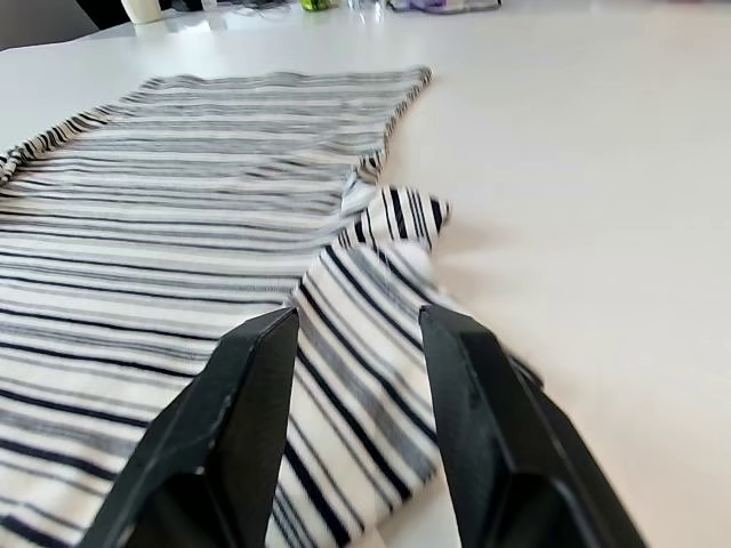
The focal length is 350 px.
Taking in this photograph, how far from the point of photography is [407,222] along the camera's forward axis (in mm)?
169

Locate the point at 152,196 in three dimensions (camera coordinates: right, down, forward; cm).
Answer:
(-14.1, -6.5, 23.2)

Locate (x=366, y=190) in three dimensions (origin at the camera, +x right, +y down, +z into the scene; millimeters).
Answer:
(1, -60, 202)

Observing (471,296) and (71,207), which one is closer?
(471,296)

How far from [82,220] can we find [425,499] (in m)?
0.254

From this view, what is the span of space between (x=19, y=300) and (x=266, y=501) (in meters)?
0.189

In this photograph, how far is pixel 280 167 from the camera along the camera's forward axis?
24.2 cm

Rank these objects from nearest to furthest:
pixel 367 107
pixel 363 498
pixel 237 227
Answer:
1. pixel 363 498
2. pixel 237 227
3. pixel 367 107

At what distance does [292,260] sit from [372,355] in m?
0.073

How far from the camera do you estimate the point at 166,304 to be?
0.535 ft

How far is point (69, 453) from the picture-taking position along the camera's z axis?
0.394ft

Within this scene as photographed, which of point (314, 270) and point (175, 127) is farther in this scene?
point (175, 127)

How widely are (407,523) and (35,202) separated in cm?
31.5

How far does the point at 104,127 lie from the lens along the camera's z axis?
1.075 ft

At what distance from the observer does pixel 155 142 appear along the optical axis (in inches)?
11.51

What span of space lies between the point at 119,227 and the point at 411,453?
21.4 centimetres

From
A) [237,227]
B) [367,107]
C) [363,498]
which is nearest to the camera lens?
[363,498]

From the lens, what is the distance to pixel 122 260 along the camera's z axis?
0.189 meters

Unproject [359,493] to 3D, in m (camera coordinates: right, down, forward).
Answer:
(-0.001, 0.059, 0.102)

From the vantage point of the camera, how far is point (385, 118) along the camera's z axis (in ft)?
0.918

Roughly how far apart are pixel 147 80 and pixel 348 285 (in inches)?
17.27

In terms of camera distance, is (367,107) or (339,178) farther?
(367,107)

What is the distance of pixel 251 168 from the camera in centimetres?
24.5
